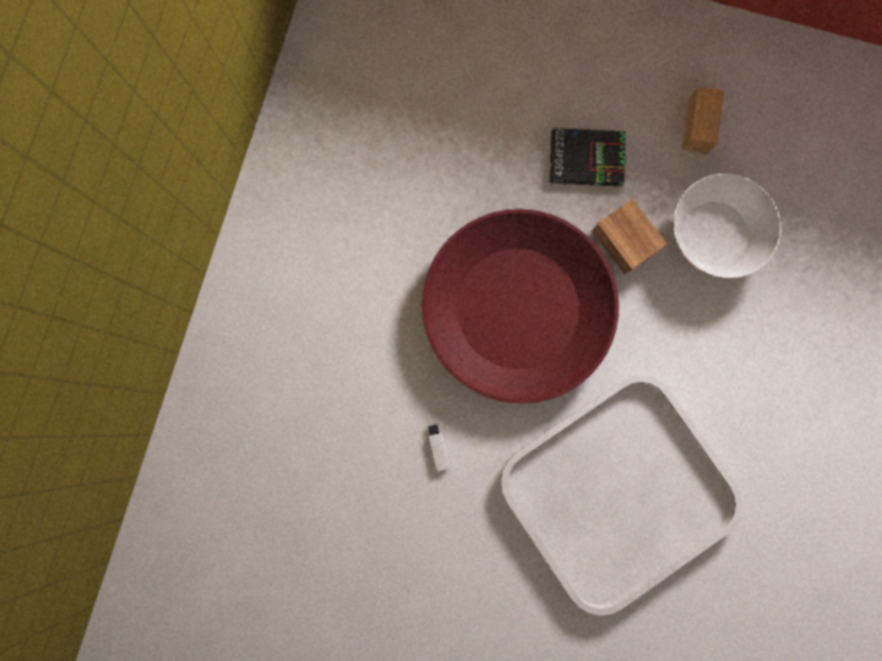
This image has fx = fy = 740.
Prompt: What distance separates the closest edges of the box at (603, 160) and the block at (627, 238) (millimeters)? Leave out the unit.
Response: 26

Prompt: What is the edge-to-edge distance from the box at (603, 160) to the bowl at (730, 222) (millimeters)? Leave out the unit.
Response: 70

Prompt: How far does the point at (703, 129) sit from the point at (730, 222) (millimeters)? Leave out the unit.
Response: 116

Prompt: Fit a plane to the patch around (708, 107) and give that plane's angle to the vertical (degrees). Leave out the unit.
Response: 90

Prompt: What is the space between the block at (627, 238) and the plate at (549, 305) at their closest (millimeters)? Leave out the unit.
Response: 15

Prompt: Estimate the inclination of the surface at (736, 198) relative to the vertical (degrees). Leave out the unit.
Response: 37

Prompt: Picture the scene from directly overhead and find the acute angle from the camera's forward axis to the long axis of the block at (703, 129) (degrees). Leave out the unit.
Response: 11

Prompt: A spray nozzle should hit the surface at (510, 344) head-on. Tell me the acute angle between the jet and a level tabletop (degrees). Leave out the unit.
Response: 90

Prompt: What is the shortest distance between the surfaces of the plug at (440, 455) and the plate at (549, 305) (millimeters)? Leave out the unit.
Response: 59

